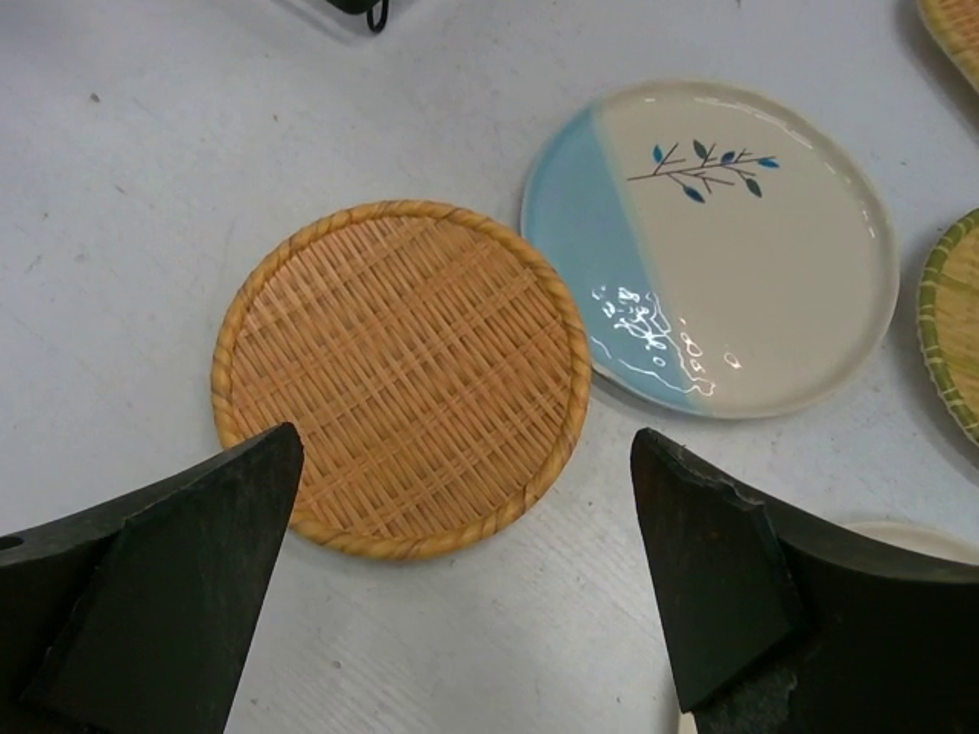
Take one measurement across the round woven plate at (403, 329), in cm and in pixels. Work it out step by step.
Actual span ≈ 17.7 cm
Opposite edges: (287, 239), (521, 514)
Span in pixels = √((521 - 287)² + (514 - 239)²) = 361 px
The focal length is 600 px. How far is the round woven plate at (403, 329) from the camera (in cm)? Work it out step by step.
Distance from the camera = focal length × actual span / span in pixels = 600 × 17.7 / 361 = 29.4 cm
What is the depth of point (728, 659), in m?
0.09
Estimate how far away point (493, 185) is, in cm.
34.3
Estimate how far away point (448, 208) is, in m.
0.31
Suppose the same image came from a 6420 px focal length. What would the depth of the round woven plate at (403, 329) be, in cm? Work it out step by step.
Distance from the camera = focal length × actual span / span in pixels = 6420 × 17.7 / 361 = 314.8 cm
